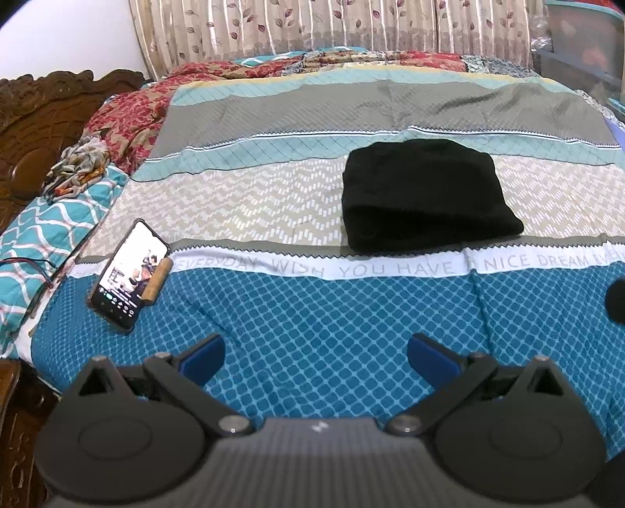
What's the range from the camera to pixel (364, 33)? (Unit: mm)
About 968 mm.
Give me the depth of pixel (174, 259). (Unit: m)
Looks like 0.393 m.
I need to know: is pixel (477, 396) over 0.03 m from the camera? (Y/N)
Y
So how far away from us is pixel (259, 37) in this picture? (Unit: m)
The camera is 0.985 m from pixel (259, 37).
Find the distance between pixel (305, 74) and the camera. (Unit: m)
0.711 m.
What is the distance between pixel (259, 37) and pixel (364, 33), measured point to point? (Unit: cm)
Around 47.3 cm.
